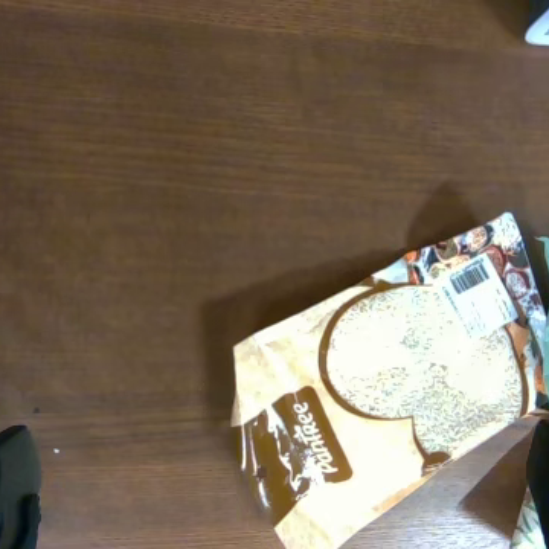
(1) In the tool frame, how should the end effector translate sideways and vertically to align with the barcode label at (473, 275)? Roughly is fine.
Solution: Right by 0.13 m, then down by 0.07 m.
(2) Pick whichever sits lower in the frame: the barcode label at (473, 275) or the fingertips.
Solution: The fingertips.
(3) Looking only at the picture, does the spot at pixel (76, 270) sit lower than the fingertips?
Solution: No.
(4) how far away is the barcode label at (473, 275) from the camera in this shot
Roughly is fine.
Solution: About 0.33 m.
